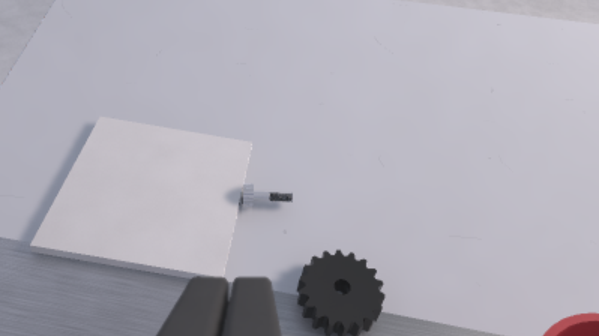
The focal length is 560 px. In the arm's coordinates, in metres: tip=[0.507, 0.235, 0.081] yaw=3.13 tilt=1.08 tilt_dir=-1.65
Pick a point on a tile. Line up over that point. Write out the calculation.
Tile: at (149, 200)
Going straight down, the gripper lands: below the picture
Gap right in the picture ≈ -0.048 m
Gap up in the picture ≈ 0.156 m
Picture right, in the arm's axes = (cos(yaw), sin(yaw)) = (cos(3.13), sin(3.13)) = (-1.000, 0.012)
Picture up, in the arm's axes = (-sin(yaw), cos(yaw)) = (-0.012, -1.000)
Move = gap right × picture right + gap up × picture up = -0.048 × (-1.000, 0.012) + 0.156 × (-0.012, -1.000) = (0.046, -0.157) m
Target = tip + move = (0.507, 0.235) + (0.046, -0.157) = (0.553, 0.078) m
Distance to move = √(0.046² + (-0.157)²) = 0.164 m
Lined up before the move (within 0.02 m)? 0.164 ≥ 0.02, so no
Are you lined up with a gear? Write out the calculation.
Gear: at (335, 306)
Going straight down, the gripper lands: below the picture
Gap right in the picture ≈ 0.058 m
Gap up in the picture ≈ 0.094 m
Picture right, in the arm's axes = (cos(yaw), sin(yaw)) = (cos(3.13), sin(3.13)) = (-1.000, 0.012)
Picture up, in the arm's axes = (-sin(yaw), cos(yaw)) = (-0.012, -1.000)
Move = gap right × picture right + gap up × picture up = 0.058 × (-1.000, 0.012) + 0.094 × (-0.012, -1.000) = (-0.059, -0.093) m
Target = tip + move = (0.507, 0.235) + (-0.059, -0.093) = (0.448, 0.142) m
Distance to move = √((-0.059)² + (-0.093)²) = 0.110 m
Lined up (within 0.02 m)? 0.110 ≥ 0.02, so no
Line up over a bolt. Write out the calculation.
Bolt: at (263, 195)
Going straight down, the gripper lands: below the picture
Gap right in the picture ≈ 0.018 m
Gap up in the picture ≈ 0.164 m
Picture right, in the arm's axes = (cos(yaw), sin(yaw)) = (cos(3.13), sin(3.13)) = (-1.000, 0.012)
Picture up, in the arm's axes = (-sin(yaw), cos(yaw)) = (-0.012, -1.000)
Move = gap right × picture right + gap up × picture up = 0.018 × (-1.000, 0.012) + 0.164 × (-0.012, -1.000) = (-0.020, -0.164) m
Target = tip + move = (0.507, 0.235) + (-0.020, -0.164) = (0.487, 0.071) m
Distance to move = √((-0.020)² + (-0.164)²) = 0.165 m
Lined up before the move (within 0.02 m)? 0.165 ≥ 0.02, so no
